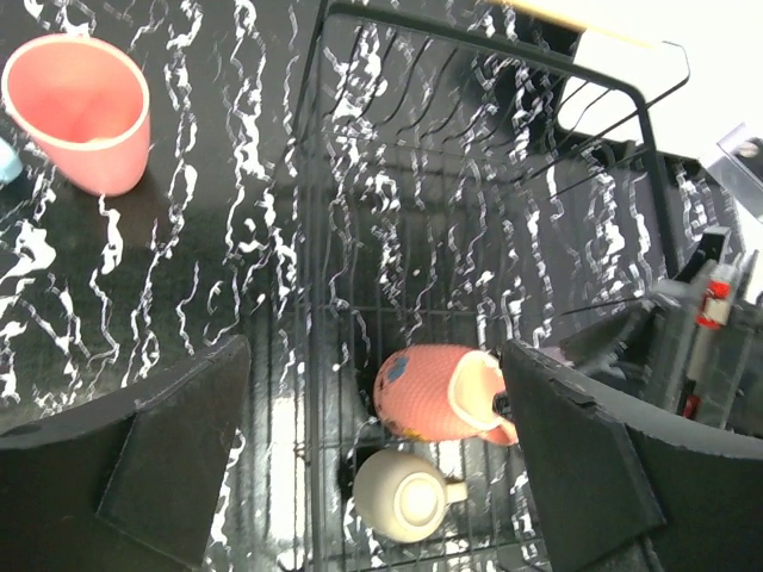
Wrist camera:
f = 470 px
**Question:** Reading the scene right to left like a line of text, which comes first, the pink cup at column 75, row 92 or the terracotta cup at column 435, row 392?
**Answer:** the terracotta cup

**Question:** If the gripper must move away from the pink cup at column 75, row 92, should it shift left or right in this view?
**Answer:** right

